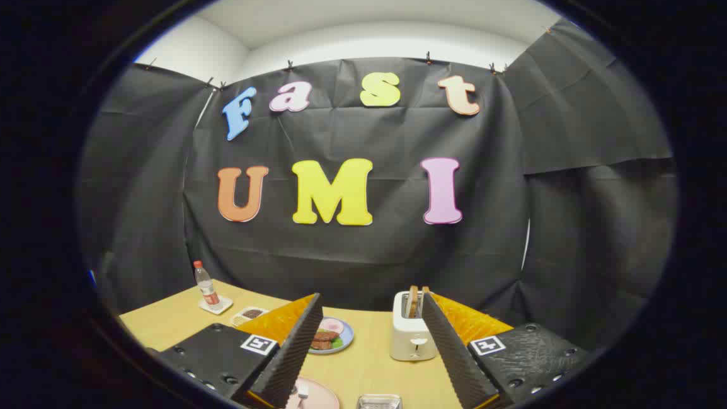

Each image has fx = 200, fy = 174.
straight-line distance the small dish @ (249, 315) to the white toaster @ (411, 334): 550 millimetres
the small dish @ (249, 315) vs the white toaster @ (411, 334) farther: The small dish
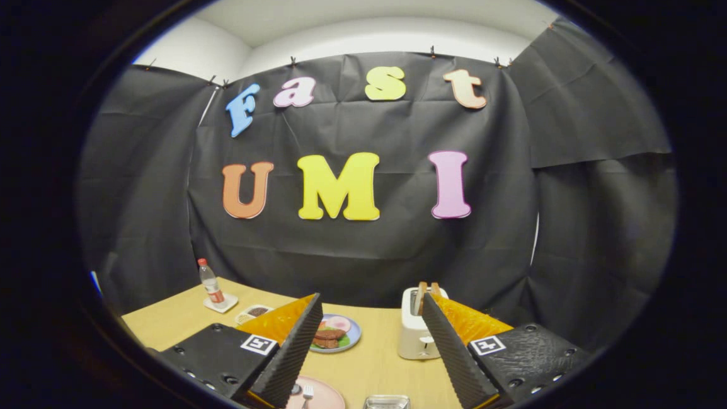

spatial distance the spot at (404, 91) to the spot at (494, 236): 853 millimetres
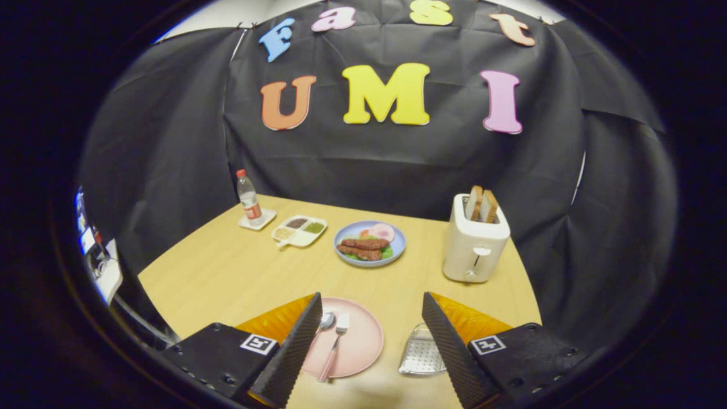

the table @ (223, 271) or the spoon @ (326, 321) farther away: The table
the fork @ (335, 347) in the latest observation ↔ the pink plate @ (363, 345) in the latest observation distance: 49 millimetres
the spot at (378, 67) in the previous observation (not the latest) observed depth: 822 millimetres
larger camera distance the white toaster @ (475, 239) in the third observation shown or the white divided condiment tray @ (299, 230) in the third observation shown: The white divided condiment tray
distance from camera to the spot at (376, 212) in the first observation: 814 millimetres
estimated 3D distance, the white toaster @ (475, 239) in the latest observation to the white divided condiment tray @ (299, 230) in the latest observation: 512 millimetres
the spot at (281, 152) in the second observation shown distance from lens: 855 millimetres
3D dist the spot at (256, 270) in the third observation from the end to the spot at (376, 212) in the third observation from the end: 655 millimetres
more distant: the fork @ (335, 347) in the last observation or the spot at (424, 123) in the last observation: The spot at (424, 123) in the last observation
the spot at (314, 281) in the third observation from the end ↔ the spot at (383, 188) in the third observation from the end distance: 543 millimetres
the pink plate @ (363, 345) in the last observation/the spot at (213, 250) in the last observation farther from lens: The spot at (213, 250) in the last observation
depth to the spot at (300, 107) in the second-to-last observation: 855 millimetres
